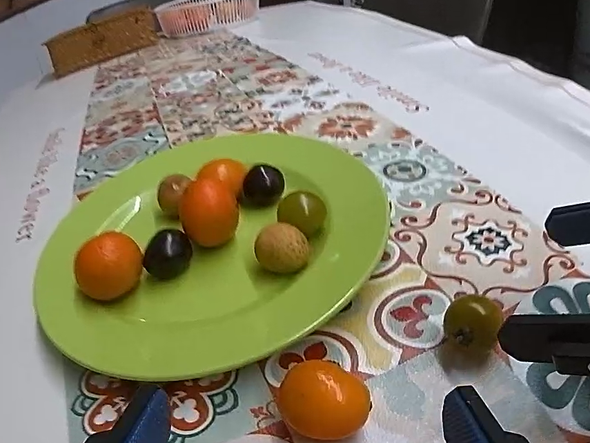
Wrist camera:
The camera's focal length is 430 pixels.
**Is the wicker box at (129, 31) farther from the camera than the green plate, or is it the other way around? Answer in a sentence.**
The wicker box, it's more distant.

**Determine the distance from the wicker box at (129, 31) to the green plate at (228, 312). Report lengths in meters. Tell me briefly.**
Approximately 0.852 meters.

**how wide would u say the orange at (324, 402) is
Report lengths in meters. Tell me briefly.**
Somewhere near 0.033 meters.

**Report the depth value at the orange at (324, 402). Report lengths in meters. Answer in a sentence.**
It's about 0.145 meters away.

